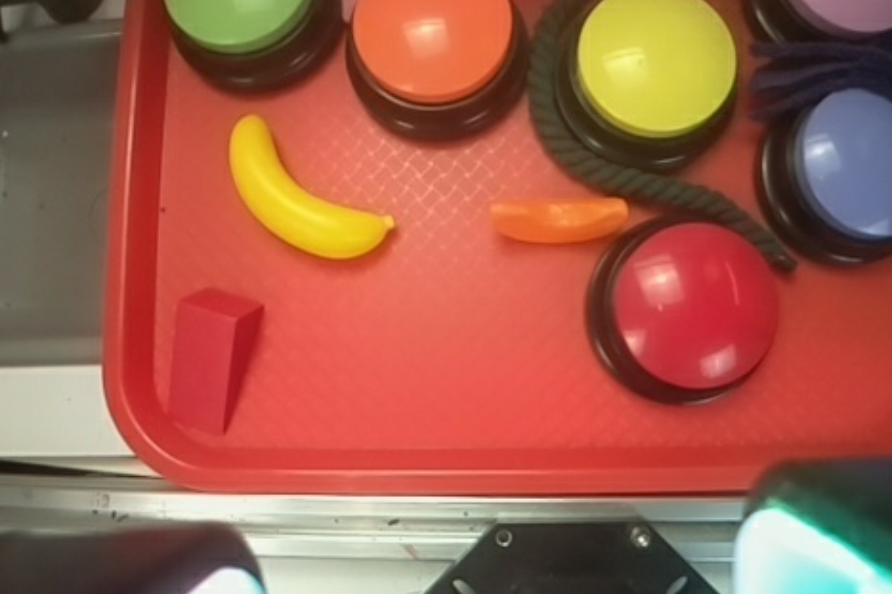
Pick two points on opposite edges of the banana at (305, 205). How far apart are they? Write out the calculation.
Physical span ≈ 7.9 cm
Endpoints: (229, 147), (367, 253)
Apparent span = √((367 − 229)² + (253 − 147)²) = 174 px
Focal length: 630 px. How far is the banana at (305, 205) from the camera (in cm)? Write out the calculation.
Distance = focal length × physical span / apparent span = 630 × 7.9 / 174 = 28.6 cm
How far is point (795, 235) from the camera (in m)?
0.289
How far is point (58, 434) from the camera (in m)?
0.292
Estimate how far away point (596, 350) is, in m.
0.287
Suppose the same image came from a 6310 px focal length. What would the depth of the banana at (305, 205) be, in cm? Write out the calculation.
Distance = focal length × physical span / apparent span = 6310 × 7.9 / 174 = 286.5 cm
